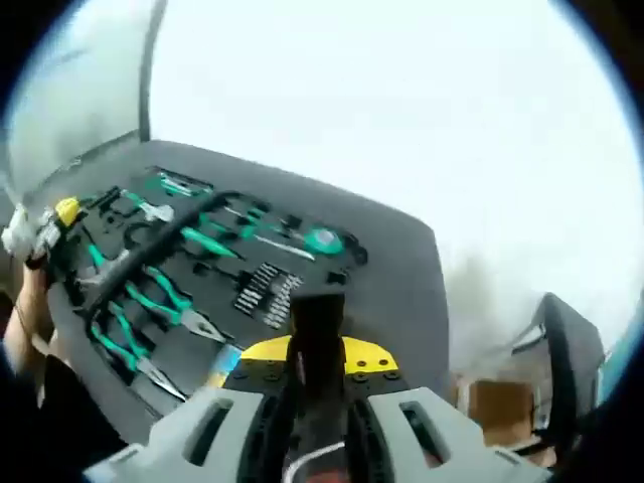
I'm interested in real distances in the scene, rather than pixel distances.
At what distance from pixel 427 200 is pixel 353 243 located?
31.6cm

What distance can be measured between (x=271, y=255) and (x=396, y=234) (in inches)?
11.57

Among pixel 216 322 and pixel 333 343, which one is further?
pixel 216 322

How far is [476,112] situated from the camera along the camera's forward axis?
0.33 m

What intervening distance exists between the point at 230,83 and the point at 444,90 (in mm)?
608

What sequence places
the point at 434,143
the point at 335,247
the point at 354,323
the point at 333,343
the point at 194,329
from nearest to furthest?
the point at 333,343, the point at 194,329, the point at 354,323, the point at 335,247, the point at 434,143

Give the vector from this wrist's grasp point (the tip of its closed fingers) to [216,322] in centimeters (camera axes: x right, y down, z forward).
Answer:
(-12.5, 3.5, 7.7)

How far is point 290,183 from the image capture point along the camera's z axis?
528mm

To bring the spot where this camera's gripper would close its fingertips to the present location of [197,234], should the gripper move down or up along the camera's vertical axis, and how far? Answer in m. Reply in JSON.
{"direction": "up", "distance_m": 0.065}

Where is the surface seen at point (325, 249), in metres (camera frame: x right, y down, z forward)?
(0.009, 0.012, 0.329)

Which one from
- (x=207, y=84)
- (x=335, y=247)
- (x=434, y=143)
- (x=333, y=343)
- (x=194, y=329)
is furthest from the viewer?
(x=207, y=84)

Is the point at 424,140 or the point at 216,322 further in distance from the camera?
the point at 424,140

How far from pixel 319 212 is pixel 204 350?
345 millimetres

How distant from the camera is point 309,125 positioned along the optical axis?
0.52 m

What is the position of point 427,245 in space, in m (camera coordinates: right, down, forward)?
(0.257, 0.009, 0.464)

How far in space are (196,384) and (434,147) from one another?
24.52 inches

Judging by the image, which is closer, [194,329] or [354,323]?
[194,329]

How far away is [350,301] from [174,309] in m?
0.23

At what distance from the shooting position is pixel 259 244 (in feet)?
1.02

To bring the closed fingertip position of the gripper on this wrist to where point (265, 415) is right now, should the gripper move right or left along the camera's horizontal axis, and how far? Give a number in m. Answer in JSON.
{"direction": "left", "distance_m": 0.029}

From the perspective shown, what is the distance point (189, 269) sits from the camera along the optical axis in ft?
0.81

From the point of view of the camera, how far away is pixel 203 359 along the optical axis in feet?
0.55

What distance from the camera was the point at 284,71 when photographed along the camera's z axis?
1.438ft

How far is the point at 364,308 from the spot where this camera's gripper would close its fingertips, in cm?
17.3

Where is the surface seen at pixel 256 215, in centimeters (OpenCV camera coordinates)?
(-11.3, -4.5, 36.5)

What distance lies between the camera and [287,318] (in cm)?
23.1

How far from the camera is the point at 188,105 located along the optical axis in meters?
0.57
